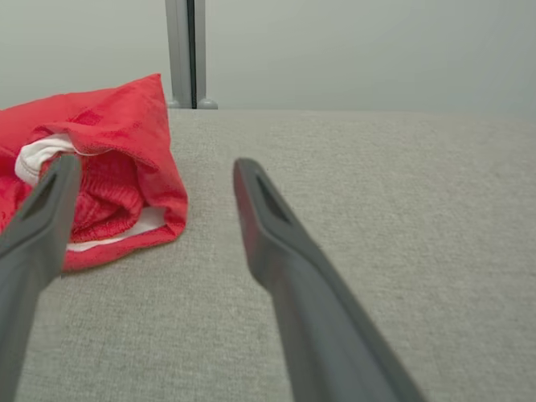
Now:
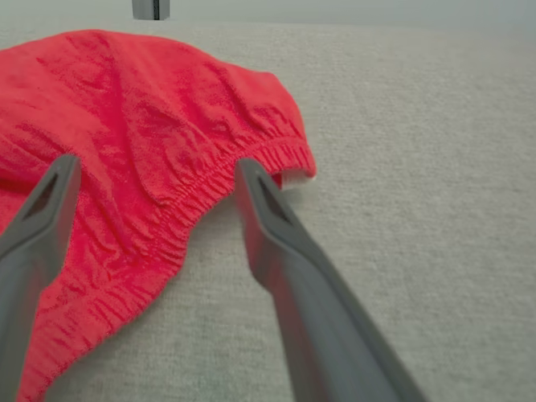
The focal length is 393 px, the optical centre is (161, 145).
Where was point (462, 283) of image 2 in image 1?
[485, 360]
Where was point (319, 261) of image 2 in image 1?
on the gripper
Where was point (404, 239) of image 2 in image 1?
[433, 320]
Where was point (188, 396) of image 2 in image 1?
out of view
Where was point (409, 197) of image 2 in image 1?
[436, 282]
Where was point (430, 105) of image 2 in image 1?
[452, 194]
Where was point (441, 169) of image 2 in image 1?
[464, 255]
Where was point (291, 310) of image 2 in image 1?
on the gripper
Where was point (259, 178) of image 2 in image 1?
on the gripper
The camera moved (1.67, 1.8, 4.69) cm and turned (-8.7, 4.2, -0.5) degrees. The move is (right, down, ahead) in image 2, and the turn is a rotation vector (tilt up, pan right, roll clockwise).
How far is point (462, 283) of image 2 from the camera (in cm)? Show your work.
Same point in image 1: (485, 360)
Lens distortion: too large to triangulate
Depth ~ 15.1 cm
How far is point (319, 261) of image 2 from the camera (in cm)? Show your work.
Same point in image 1: it moves with the camera, so can't triangulate
Depth ~ 7.4 cm
